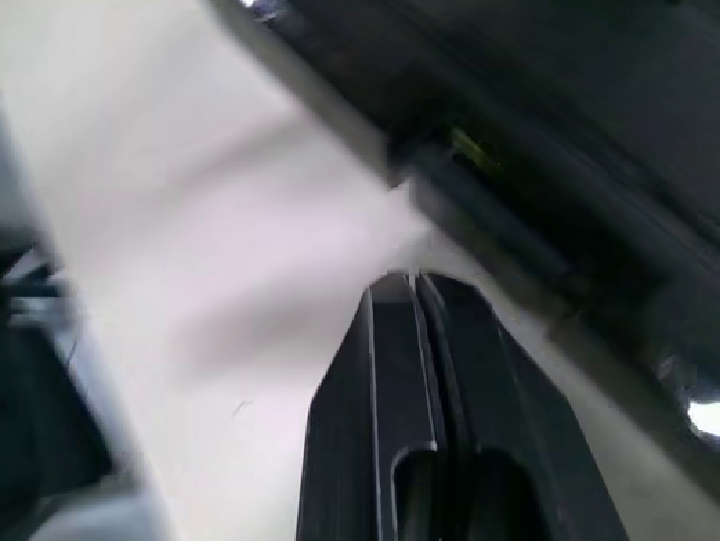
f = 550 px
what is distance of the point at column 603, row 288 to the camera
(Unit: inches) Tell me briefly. The point at column 603, row 288 sits about 3.2 in away.
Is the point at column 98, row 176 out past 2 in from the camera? Yes.
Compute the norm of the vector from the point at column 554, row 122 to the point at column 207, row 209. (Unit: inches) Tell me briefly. About 3.2 in.
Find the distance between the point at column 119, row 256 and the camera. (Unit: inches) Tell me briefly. That's 5.2 in.
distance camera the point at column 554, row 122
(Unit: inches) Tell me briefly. The depth is 3.4 in.
